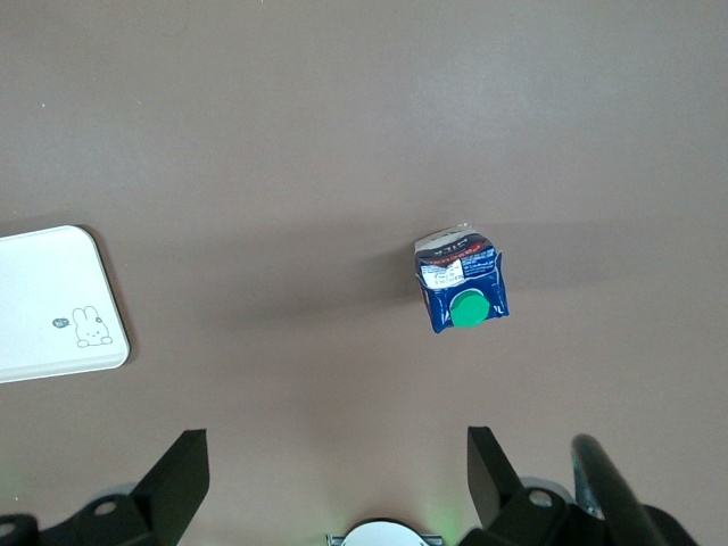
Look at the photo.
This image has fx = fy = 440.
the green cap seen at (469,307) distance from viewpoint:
37.7 cm.
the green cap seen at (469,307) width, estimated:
3.4 cm.
